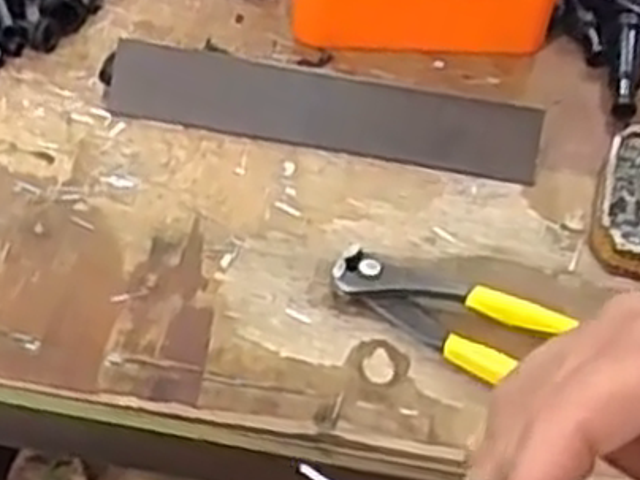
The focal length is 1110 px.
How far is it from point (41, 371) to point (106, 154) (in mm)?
129

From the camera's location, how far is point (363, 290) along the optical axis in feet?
1.610

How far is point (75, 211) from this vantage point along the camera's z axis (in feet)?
1.689

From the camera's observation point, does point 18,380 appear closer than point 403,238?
Yes

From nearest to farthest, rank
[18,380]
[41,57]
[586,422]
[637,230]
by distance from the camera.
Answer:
[586,422], [18,380], [637,230], [41,57]

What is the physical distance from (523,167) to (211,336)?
7.25 inches

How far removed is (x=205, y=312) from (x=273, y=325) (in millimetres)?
30

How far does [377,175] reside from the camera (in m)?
0.547

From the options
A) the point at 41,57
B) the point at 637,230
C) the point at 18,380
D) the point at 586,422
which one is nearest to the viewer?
the point at 586,422

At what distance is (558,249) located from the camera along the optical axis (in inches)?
20.68

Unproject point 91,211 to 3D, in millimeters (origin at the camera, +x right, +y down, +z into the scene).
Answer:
(-107, -13, 515)

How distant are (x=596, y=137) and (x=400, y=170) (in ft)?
0.366

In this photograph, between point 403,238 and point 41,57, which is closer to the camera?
point 403,238

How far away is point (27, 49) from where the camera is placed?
0.579 meters

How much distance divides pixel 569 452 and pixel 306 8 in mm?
430

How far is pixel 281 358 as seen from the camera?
47.2 cm

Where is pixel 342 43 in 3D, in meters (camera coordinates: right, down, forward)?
(0.012, -0.107, 0.604)

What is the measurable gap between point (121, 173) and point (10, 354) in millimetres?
113

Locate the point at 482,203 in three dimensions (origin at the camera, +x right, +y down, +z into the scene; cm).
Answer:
(7.9, -1.8, 54.2)

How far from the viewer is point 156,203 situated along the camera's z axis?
0.522 m

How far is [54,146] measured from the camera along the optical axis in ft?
1.780

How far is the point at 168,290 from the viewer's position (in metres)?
0.488
